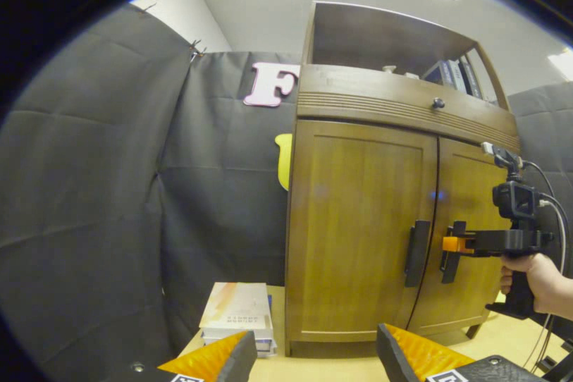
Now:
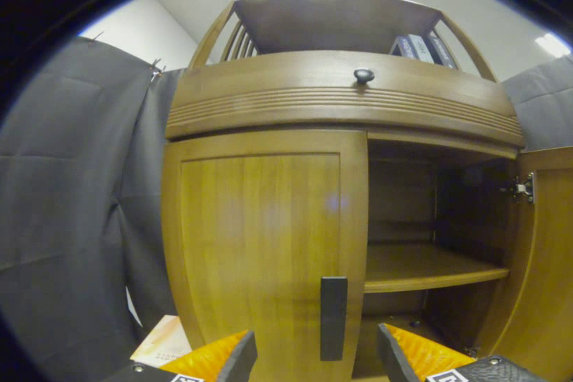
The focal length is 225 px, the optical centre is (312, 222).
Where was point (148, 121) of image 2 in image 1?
[192, 98]
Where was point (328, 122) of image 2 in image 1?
[416, 129]
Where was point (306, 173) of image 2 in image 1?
[404, 159]
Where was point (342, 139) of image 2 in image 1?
[424, 140]
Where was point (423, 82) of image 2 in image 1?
[467, 111]
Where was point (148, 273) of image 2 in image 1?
[185, 244]
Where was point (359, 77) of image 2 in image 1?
[435, 103]
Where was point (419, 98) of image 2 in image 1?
[465, 121]
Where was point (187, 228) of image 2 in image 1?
[316, 187]
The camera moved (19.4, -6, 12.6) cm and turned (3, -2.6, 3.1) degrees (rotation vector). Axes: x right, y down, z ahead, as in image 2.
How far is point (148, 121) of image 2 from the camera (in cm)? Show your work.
In image 1: (192, 98)
Lens distortion: too large to triangulate
Depth by eye ~ 72.7 cm
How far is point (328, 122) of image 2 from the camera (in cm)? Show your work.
In image 1: (416, 129)
Lens distortion: too large to triangulate
Depth by eye ~ 25.7 cm
